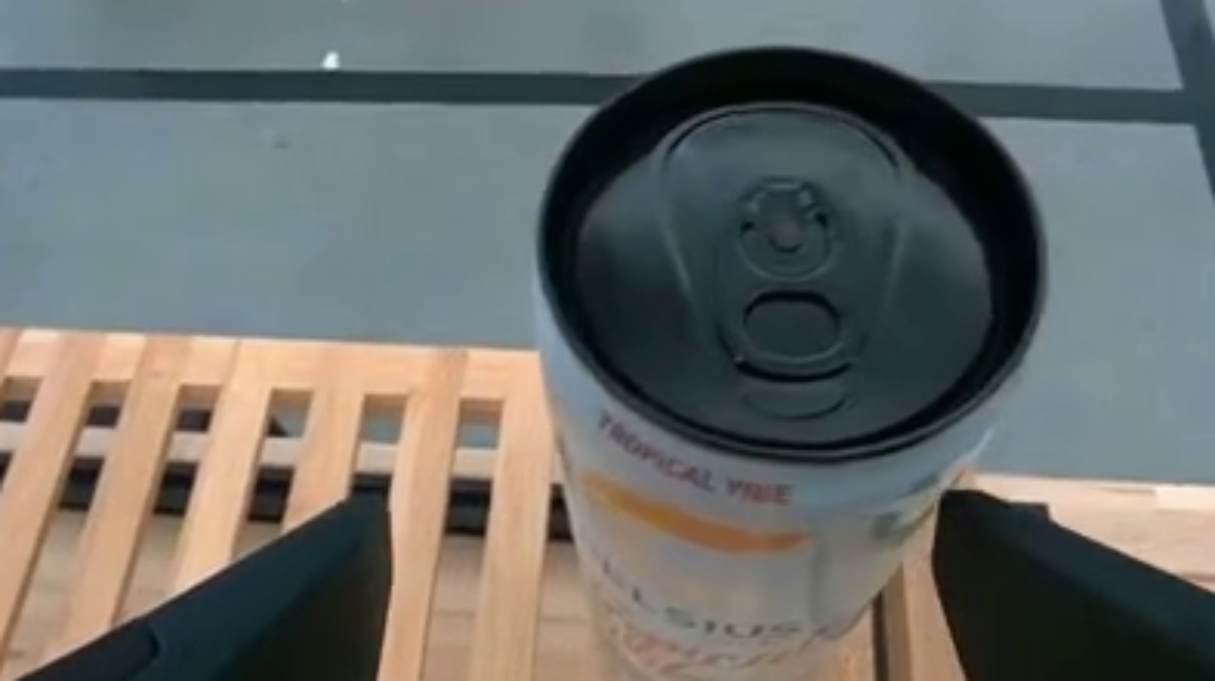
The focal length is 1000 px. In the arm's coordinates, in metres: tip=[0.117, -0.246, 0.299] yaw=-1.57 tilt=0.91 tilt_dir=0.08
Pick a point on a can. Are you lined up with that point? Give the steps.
Can: pixel (652, 605)
Going straight down, the gripper lands at: (678, 528)
Error right in the image ≈ -0.004 m
Error up in the image ≈ 0.001 m
Image right, in the arm's axes = (cos(yaw), sin(yaw)) = (cos(-1.57), sin(-1.57)) = (0.001, -1.000)
Image up, in the arm's axes = (-sin(yaw), cos(yaw)) = (1.000, 0.001)
Move = error right × image right + error up × image up = -0.004 × (0.001, -1.000) + 0.001 × (1.000, 0.001) = (0.001, 0.004) m
Target = tip + move = (0.117, -0.246) + (0.001, 0.004) = (0.118, -0.242) m
Distance to move = √(0.001² + 0.004²) = 0.004 m
Lined up (within 0.02 m)? 0.004 < 0.02, so yes
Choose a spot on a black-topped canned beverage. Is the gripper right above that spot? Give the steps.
Black-topped canned beverage: pixel (790, 383)
Going straight down, the gripper lands at: (678, 528)
Error right in the image ≈ 0.012 m
Error up in the image ≈ 0.010 m
Image right, in the arm's axes = (cos(yaw), sin(yaw)) = (cos(-1.57), sin(-1.57)) = (0.001, -1.000)
Image up, in the arm's axes = (-sin(yaw), cos(yaw)) = (1.000, 0.001)
Move = error right × image right + error up × image up = 0.012 × (0.001, -1.000) + 0.010 × (1.000, 0.001) = (0.010, -0.012) m
Target = tip + move = (0.117, -0.246) + (0.010, -0.012) = (0.127, -0.258) m
Distance to move = √(0.010² + (-0.012)²) = 0.016 m
Lined up (within 0.02 m)? 0.016 < 0.02, so yes
